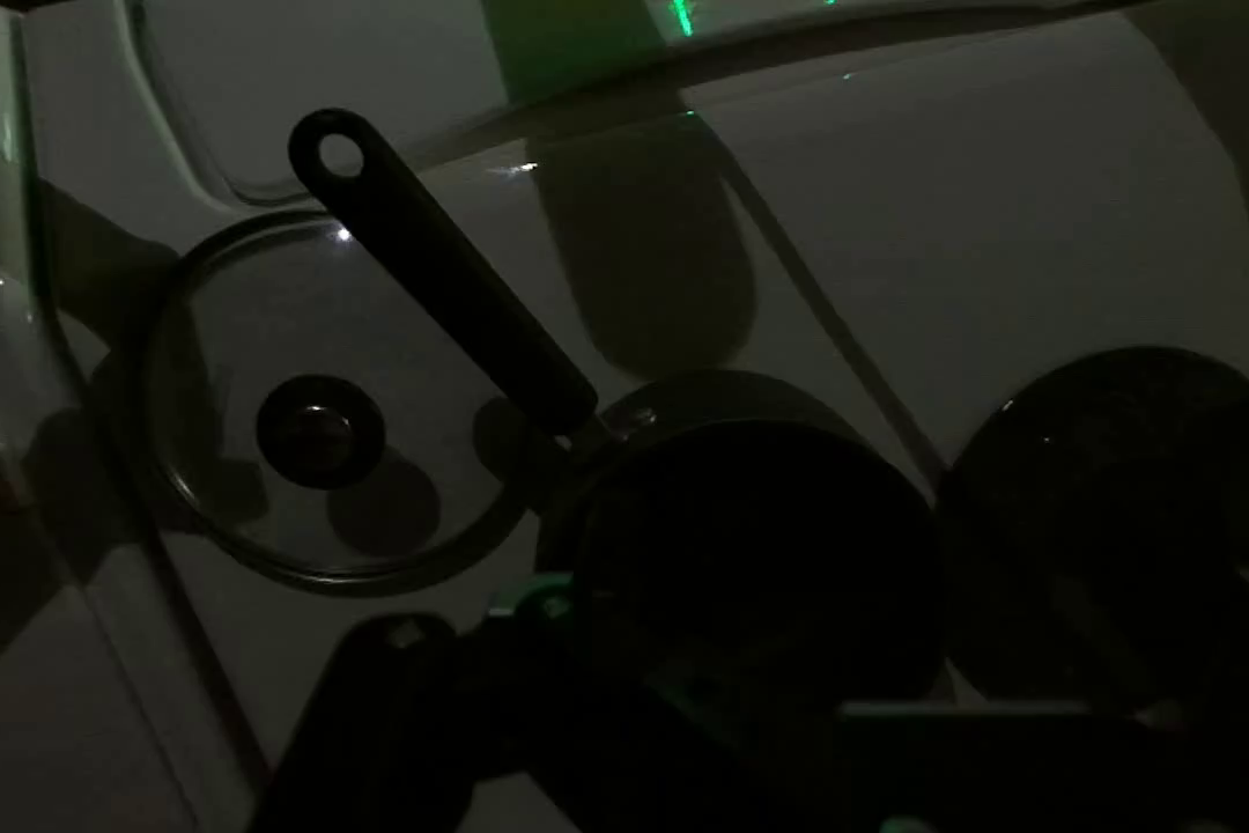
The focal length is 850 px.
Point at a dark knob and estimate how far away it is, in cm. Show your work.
Position in the image: (319, 434)
Edge pixels: (320, 375), (320, 489)
Size in the image = 489 - 375 = 114 px
Real size ~ 5.2 cm
Distance from the camera = focal length * real size / size in the image = 850 * 5.2 / 114 = 38.8 cm
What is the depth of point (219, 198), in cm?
42.0
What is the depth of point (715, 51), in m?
0.441
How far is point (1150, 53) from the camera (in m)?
0.441
